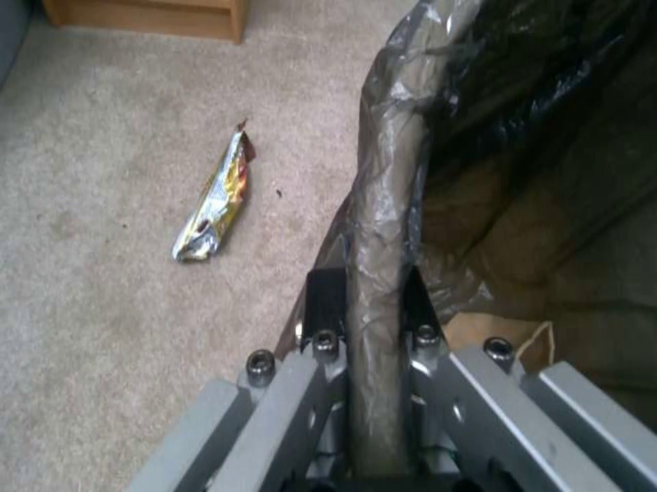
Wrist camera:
(1) What depth does the camera see the spot at (86, 159) at in centimetres?
Solution: 52.2
(2) What's the depth of the spot at (183, 382) in this frame in centimetres?
Solution: 37.0
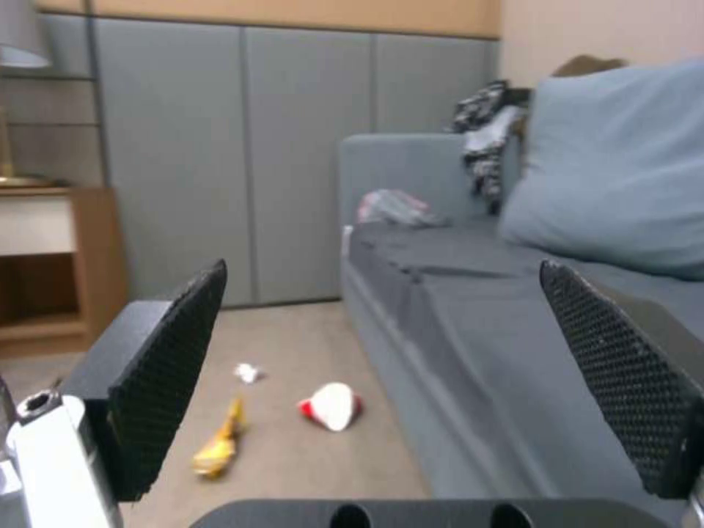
(3) What depth does the camera see the spot at (509, 171) at in centimetres?
Solution: 143.0
(4) What's the depth of the spot at (545, 436) in this frame in centimetres?
Solution: 32.4
